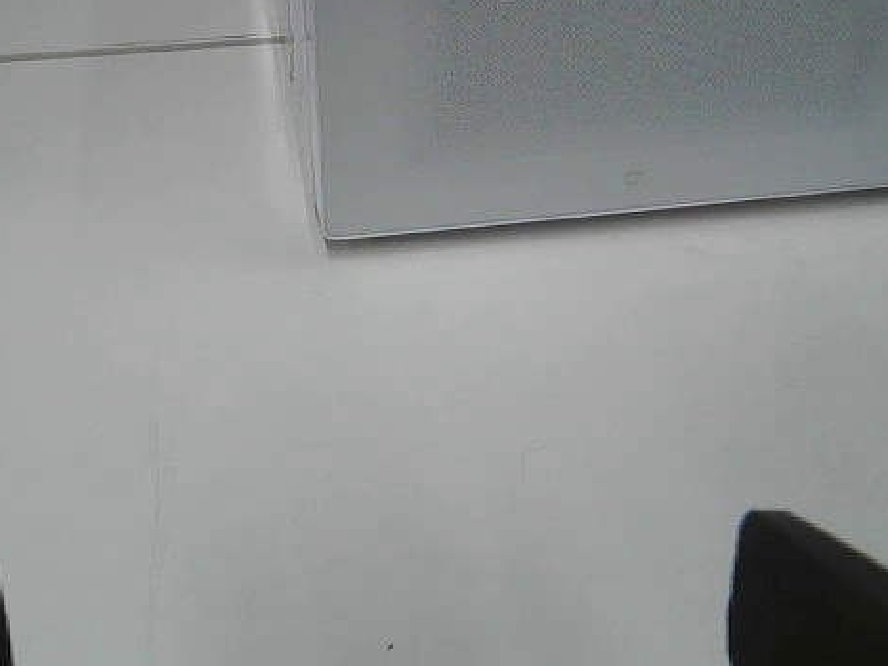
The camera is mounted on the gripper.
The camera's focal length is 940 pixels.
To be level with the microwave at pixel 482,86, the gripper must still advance 38 centimeters.
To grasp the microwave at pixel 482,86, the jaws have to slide right.
